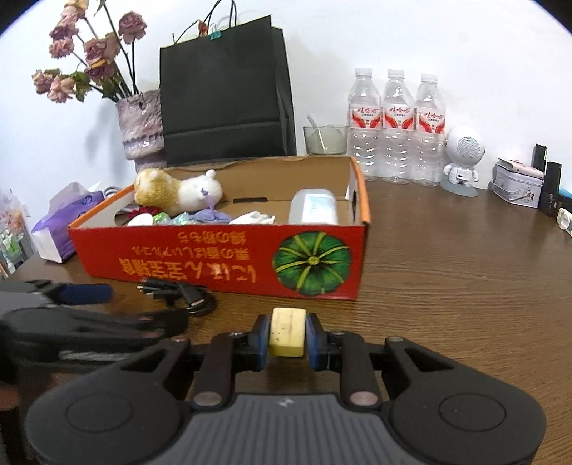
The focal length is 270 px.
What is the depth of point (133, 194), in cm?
34.8
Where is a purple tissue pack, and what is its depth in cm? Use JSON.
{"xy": [60, 230], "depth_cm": 29.8}
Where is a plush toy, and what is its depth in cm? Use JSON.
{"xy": [175, 193], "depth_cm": 35.9}
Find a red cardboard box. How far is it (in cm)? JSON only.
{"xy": [214, 258], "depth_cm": 21.1}
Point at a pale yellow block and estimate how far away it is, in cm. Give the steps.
Pixel: (287, 330)
Opposite edges: (286, 357), (289, 307)
Span in pixels = √((289 - 286)² + (357 - 307)²) = 50 px
Actual span ≈ 2.4 cm
Depth = focal length × actual span / span in pixels = 270 × 2.4 / 50 = 13.0 cm
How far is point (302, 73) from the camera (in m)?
0.439
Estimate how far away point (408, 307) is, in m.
0.200
